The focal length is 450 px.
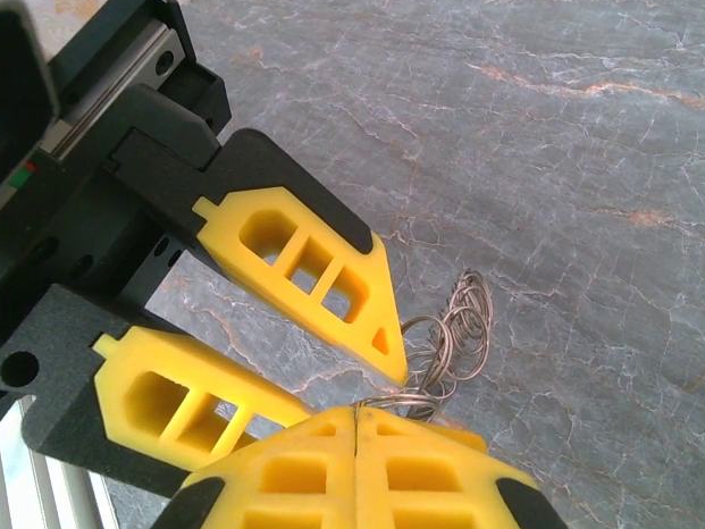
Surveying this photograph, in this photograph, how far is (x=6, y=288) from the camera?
8.2cm

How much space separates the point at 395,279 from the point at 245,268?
19.9 centimetres

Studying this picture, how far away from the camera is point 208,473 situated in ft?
0.21

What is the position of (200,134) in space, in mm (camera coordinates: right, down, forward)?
(-31, -27, 91)

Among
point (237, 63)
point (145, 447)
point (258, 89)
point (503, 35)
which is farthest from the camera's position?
point (237, 63)

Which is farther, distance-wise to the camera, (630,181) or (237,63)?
(237,63)

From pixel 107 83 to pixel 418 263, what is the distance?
0.714 feet

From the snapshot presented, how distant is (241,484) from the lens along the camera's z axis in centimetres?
6.3

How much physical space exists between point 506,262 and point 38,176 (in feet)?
0.80

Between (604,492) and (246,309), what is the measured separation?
9.01 inches

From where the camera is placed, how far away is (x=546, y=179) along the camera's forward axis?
0.957 feet

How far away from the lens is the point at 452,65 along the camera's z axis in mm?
365

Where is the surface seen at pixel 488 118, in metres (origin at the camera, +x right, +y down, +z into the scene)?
(0.102, -0.109, 0.329)

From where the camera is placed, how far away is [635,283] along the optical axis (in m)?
0.25

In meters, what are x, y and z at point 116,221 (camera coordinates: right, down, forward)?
(-0.053, -0.010, 0.099)

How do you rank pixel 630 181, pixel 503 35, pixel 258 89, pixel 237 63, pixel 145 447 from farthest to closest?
pixel 237 63 → pixel 258 89 → pixel 503 35 → pixel 630 181 → pixel 145 447

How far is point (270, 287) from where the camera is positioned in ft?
0.32

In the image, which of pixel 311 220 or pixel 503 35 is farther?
pixel 503 35

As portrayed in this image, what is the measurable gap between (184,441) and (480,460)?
5.8cm

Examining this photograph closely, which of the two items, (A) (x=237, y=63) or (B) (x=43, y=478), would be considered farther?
(A) (x=237, y=63)

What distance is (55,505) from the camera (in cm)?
27.7

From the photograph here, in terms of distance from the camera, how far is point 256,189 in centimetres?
9.6

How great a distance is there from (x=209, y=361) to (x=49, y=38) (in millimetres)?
642
